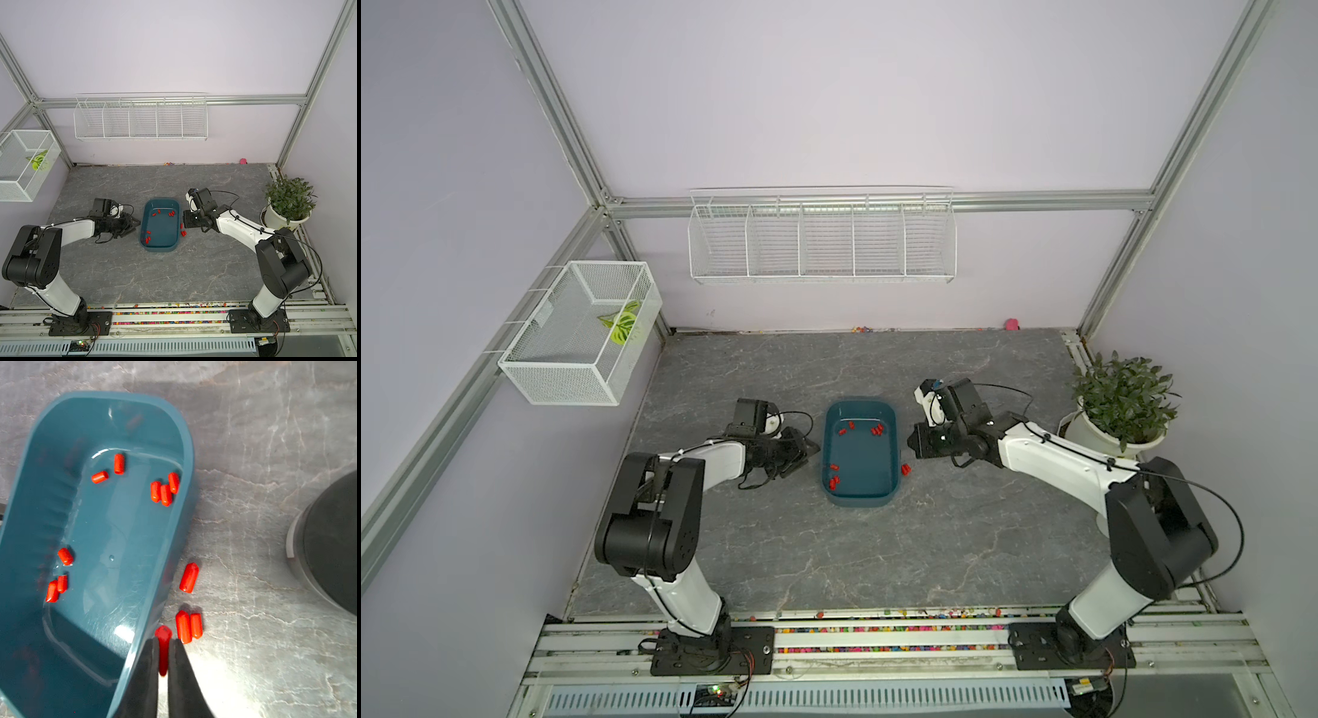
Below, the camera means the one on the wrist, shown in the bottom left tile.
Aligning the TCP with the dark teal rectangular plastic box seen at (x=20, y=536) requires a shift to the left.
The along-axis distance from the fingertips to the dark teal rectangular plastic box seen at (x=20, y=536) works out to 12 centimeters.
